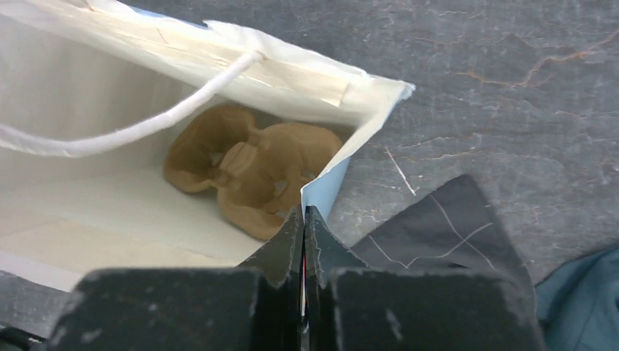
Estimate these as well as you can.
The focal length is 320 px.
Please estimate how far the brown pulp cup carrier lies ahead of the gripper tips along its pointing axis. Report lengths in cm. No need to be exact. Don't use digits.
Eleven centimetres
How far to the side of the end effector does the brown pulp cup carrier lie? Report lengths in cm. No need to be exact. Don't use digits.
Left: four centimetres
